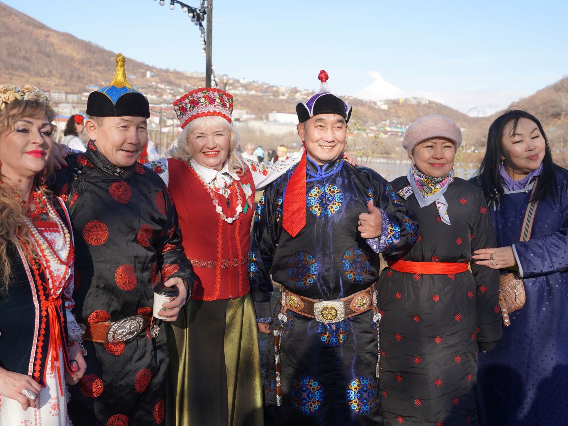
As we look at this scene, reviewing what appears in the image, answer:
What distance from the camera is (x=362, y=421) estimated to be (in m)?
2.61

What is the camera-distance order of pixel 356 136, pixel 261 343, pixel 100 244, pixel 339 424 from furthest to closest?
pixel 356 136 > pixel 261 343 > pixel 339 424 > pixel 100 244

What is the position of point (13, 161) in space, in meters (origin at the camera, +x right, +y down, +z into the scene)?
(-0.94, -0.18, 1.71)

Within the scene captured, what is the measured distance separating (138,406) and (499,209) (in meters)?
2.25

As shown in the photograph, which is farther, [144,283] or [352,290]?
[352,290]

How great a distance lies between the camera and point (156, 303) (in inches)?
81.2

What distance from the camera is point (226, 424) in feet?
8.72

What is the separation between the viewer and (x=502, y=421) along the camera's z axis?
2.92 meters

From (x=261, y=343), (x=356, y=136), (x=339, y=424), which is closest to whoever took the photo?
(x=339, y=424)

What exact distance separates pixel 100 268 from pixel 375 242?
1297 mm

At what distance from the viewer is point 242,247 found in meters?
2.75

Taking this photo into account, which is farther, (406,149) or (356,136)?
(356,136)

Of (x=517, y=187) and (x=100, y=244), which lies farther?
(x=517, y=187)

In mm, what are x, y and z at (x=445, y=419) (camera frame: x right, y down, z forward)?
(844, 1083, 2722)

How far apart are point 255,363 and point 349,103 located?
1.50 metres

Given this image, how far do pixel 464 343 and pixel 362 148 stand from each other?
5779mm

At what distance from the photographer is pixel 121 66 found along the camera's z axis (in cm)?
241

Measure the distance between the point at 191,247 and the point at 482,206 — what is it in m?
1.62

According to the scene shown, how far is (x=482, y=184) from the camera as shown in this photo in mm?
3116

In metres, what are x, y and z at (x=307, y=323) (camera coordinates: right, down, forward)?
(0.12, 0.57, 2.62)

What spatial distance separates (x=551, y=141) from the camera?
53.8 m

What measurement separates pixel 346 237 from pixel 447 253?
56 centimetres

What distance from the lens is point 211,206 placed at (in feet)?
8.73
